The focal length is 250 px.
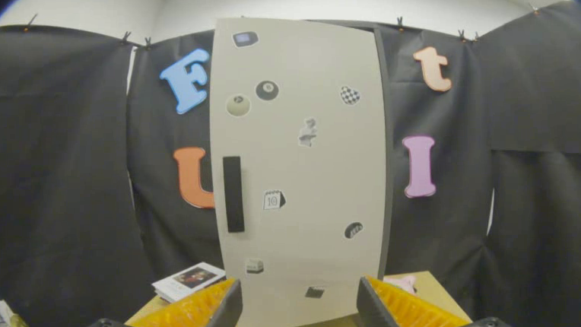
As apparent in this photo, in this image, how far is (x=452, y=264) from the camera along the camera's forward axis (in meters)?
0.982

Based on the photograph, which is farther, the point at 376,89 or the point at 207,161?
the point at 207,161

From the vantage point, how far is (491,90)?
2.923ft

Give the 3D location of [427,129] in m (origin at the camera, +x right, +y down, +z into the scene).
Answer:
(0.602, -0.190, 0.987)

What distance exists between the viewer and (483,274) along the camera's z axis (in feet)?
2.990

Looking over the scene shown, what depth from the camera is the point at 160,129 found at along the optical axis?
1.122 m

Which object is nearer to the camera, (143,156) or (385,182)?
(385,182)

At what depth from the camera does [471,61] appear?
0.951 metres

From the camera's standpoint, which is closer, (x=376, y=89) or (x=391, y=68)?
(x=376, y=89)

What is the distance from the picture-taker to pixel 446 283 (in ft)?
3.238

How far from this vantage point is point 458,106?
3.182 feet

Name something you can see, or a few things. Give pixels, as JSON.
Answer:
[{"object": "shoe cabinet", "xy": [302, 176]}]

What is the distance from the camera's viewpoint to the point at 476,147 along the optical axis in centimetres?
96.1

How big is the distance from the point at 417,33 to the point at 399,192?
3.092 ft

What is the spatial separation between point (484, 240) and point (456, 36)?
4.159ft

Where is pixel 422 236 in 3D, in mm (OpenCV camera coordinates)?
(617, 374, 996)

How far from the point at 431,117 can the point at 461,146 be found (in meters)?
0.219

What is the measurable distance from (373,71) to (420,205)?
784 mm
